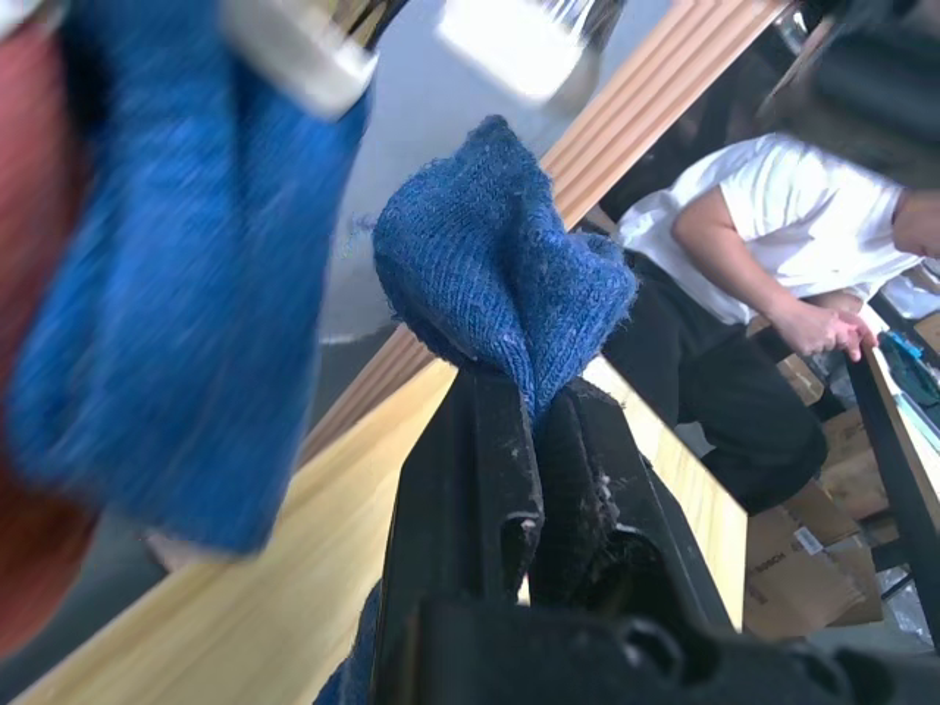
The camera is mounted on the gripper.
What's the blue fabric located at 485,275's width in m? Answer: 0.029 m.
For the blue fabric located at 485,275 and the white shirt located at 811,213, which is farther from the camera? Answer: The white shirt.
